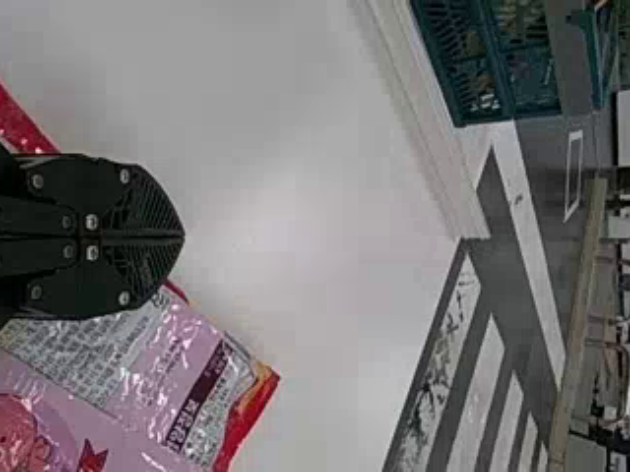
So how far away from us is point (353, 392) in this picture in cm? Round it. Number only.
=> 39
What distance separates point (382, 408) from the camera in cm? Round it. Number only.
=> 44
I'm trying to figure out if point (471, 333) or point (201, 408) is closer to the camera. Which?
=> point (201, 408)
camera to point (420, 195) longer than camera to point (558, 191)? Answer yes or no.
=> no
